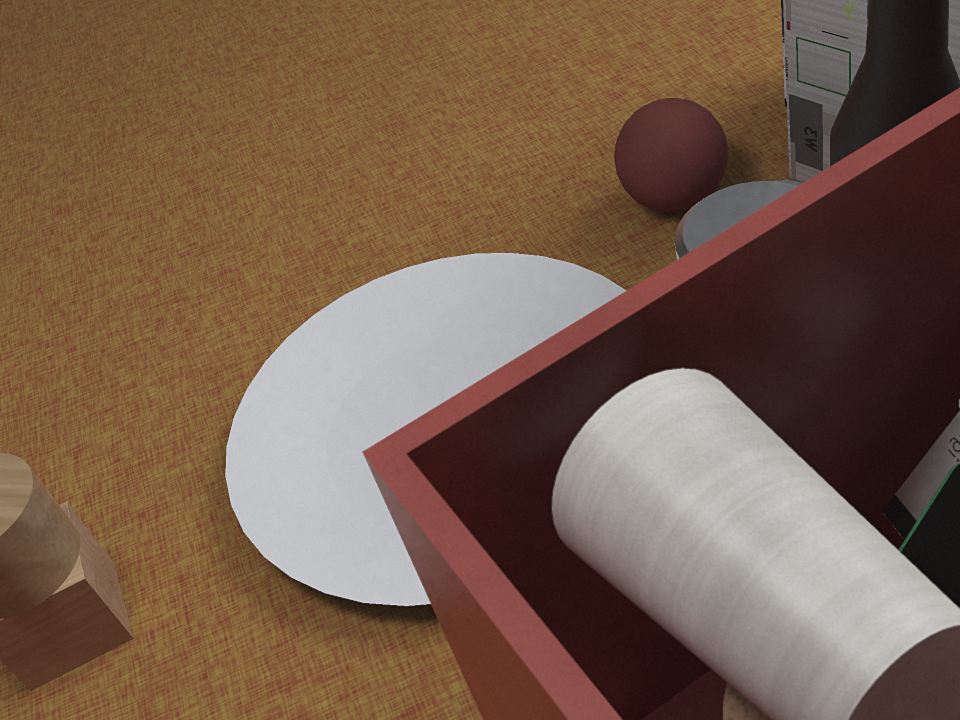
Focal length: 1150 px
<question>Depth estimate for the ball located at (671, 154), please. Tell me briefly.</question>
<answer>Maybe 0.660m.</answer>
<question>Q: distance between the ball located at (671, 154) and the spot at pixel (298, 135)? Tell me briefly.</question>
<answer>0.327m</answer>
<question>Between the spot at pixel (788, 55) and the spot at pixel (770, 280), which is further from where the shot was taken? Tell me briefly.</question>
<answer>The spot at pixel (788, 55) is the farther one.</answer>
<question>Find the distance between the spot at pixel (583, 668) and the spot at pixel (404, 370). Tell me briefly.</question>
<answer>Roughly 0.264m in a straight line.</answer>
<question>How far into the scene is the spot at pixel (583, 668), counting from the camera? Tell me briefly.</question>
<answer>Roughly 0.431m.</answer>
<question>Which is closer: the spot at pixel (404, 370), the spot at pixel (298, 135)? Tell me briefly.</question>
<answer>The spot at pixel (404, 370) is the nearer one.</answer>
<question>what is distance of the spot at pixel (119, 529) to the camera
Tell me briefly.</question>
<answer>Its depth is about 0.624m.</answer>
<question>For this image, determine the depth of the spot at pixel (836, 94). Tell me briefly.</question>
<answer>Roughly 0.636m.</answer>
